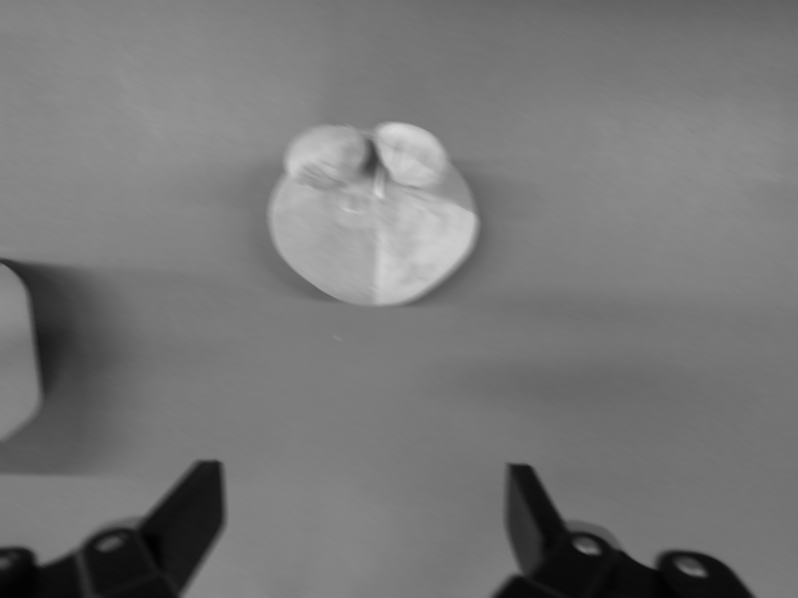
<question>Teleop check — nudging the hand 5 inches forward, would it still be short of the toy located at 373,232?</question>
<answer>Yes</answer>
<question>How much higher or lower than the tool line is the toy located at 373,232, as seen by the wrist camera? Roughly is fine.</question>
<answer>Up: 3 inches</answer>
